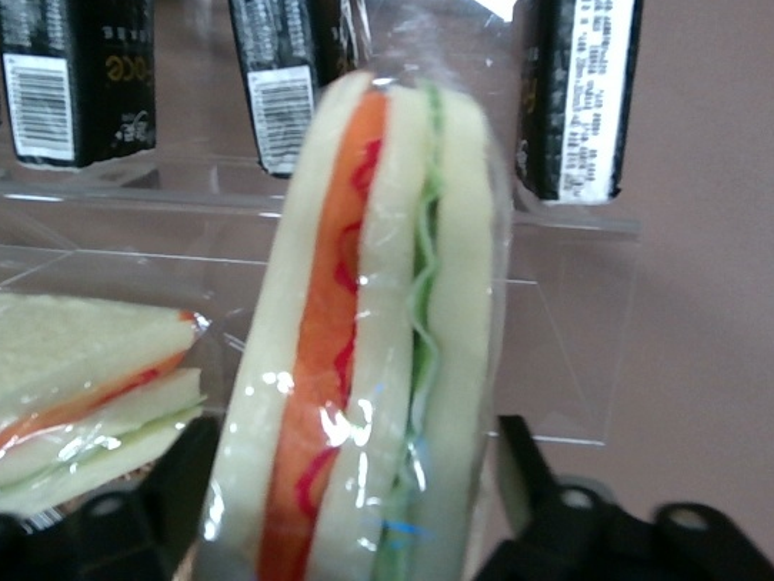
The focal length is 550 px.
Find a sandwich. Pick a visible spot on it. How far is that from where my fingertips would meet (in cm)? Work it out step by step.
Where the fingertips would meet: at (363, 428), depth ≈ 15.5 cm
Sandwich: at (362, 354), depth ≈ 11.0 cm
Ahead = object depth − fingertip depth = 11.0 − 15.5 = -4.5 cm
Right of the fingertips ≈ 0.3 cm
Down from the fingertips ≈ -3.0 cm
Straight-line distance = √(ahead² + right² + down²) = √((-4.5)² + 0.3² + (-3.0)²) = 5.4 cm
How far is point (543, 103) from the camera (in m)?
0.168
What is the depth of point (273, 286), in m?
0.118
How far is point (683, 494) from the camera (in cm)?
35.3
